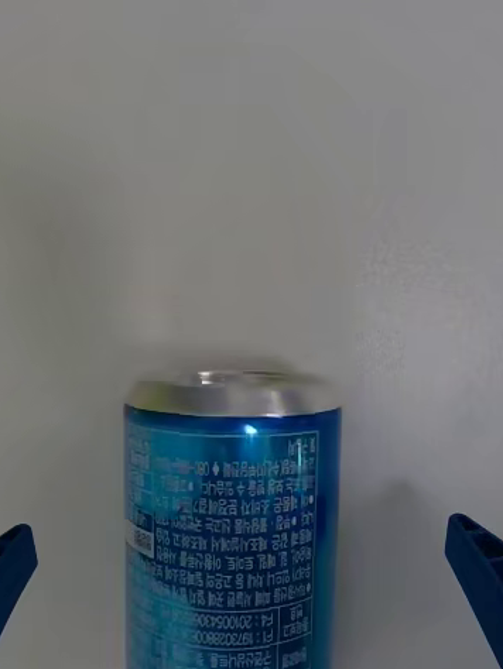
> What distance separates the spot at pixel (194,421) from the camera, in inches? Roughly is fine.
4 inches.
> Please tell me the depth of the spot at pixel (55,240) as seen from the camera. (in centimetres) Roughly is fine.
16 centimetres.
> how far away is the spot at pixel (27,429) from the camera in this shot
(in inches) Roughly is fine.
6 inches.
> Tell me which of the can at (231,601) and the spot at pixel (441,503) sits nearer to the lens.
The can at (231,601).
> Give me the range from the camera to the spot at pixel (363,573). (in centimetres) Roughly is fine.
15 centimetres.
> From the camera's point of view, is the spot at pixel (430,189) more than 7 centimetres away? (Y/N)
Y.
